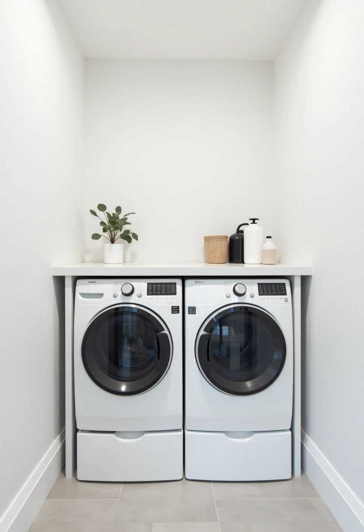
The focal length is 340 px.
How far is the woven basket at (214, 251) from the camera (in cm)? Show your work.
Opposite edges: (216, 235), (216, 264)
True size ≈ 18.3 cm
Size in the image = 264 - 235 = 29 px
Depth = focal length * true size / size in the image = 340 * 18.3 / 29 = 214.6 cm
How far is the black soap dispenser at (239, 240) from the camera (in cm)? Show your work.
Opposite edges: (240, 223), (236, 263)
True size ≈ 26.2 cm
Size in the image = sqrt((240 - 236)^2 + (263 - 223)^2) = 40 px
Depth = focal length * true size / size in the image = 340 * 26.2 / 40 = 222.7 cm
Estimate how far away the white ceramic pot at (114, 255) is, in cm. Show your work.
Opposite edges: (113, 243), (113, 264)
True size ≈ 13.4 cm
Size in the image = 264 - 243 = 21 px
Depth = focal length * true size / size in the image = 340 * 13.4 / 21 = 217.0 cm
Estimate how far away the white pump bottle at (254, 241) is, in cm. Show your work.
Opposite edges: (253, 217), (253, 264)
True size ≈ 28.8 cm
Size in the image = 264 - 217 = 47 px
Depth = focal length * true size / size in the image = 340 * 28.8 / 47 = 208.3 cm
